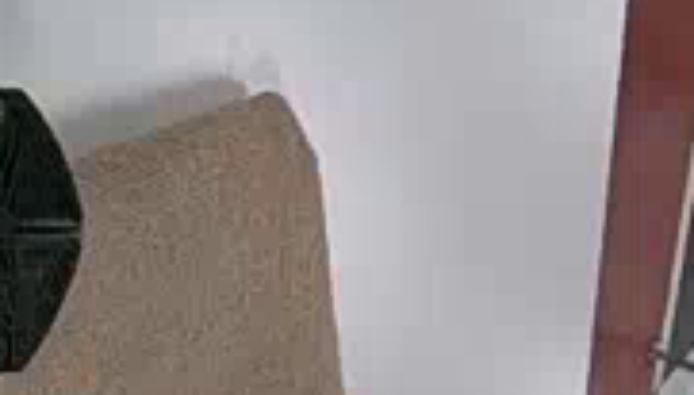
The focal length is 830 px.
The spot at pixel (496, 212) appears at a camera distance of 48.7 cm.
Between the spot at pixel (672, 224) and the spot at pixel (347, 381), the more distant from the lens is the spot at pixel (672, 224).
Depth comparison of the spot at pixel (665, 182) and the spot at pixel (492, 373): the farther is the spot at pixel (665, 182).
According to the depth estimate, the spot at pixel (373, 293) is 42.5 cm from the camera.
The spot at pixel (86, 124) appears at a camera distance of 28.1 cm.
